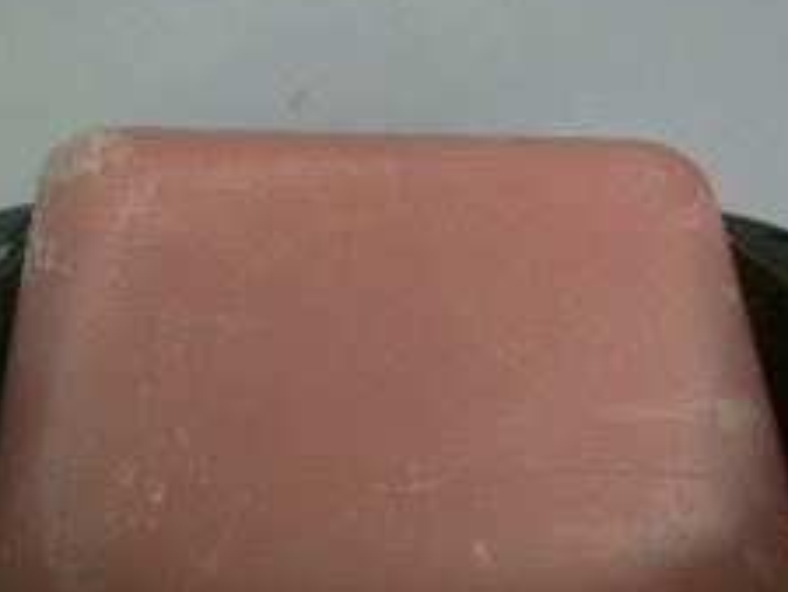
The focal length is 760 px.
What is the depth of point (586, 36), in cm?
16.4
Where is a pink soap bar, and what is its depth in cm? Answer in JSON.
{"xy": [386, 390], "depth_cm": 6.3}
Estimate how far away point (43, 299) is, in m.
0.07
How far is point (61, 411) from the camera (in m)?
0.06
